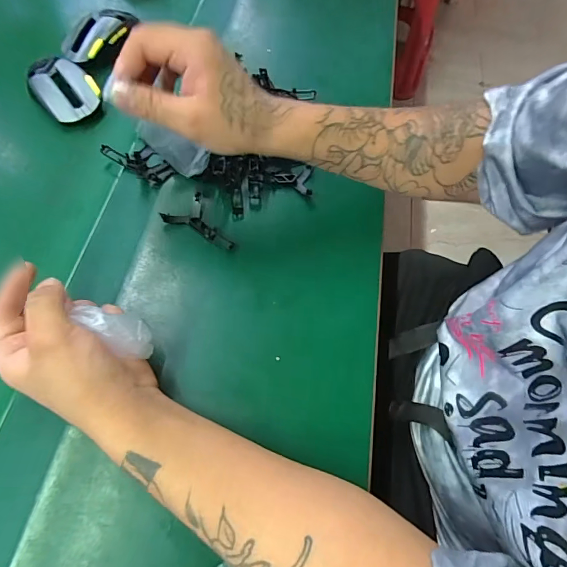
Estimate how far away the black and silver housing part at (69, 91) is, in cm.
46.3
